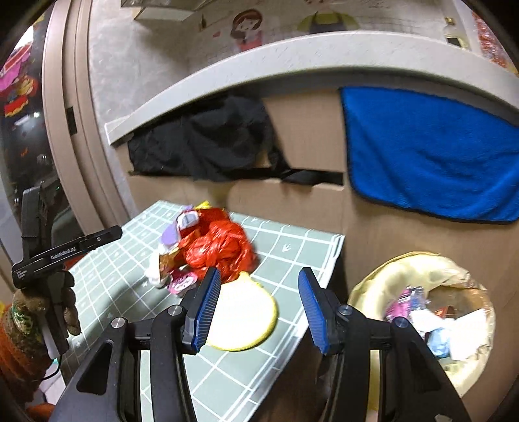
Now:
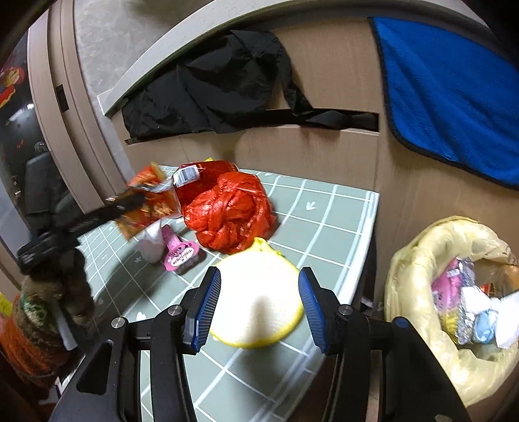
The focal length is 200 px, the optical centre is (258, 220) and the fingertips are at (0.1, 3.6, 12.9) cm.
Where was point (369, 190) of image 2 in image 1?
[337, 233]
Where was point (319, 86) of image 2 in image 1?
[296, 149]
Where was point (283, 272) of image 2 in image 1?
[261, 299]
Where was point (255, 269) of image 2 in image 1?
[240, 295]
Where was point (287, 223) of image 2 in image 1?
[266, 261]
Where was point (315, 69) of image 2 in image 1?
[293, 135]
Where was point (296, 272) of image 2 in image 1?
[270, 299]
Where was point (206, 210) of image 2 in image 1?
[203, 251]
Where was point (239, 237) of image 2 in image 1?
[229, 271]
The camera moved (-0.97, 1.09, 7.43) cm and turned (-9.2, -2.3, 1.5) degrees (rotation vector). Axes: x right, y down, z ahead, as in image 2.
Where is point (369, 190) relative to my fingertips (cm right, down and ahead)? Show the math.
Same point in image 1: (337, 233)
Lens distortion: too large to triangulate
Depth ≈ 26.6 cm
Right of the camera ≈ 16.8 cm
Down from the camera ≈ -4.5 cm
From the fingertips = (right, down, depth) - fingertips = (16.8, -4.5, 26.6) - (0.1, 3.6, 12.9) = (16.7, -8.1, 13.7) cm
Is that point where the fingertips would close? no
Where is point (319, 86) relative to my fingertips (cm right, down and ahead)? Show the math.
Same point in image 1: (296, 149)
Lens distortion: too large to triangulate
Depth ≈ 21.0 cm
Right of the camera ≈ 8.0 cm
Down from the camera ≈ -17.6 cm
From the fingertips = (right, down, depth) - fingertips = (8.0, -17.6, 21.0) - (0.1, 3.6, 12.9) = (7.9, -21.2, 8.1) cm
Is that point where the fingertips would close? no
